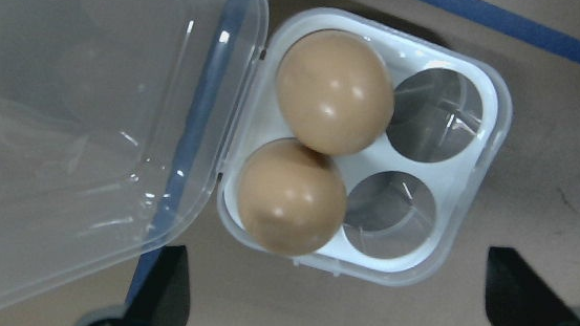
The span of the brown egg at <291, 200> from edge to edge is 1.6 inches.
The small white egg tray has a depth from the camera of 7.9 inches.
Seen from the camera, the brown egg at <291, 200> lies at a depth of 6.6 inches.
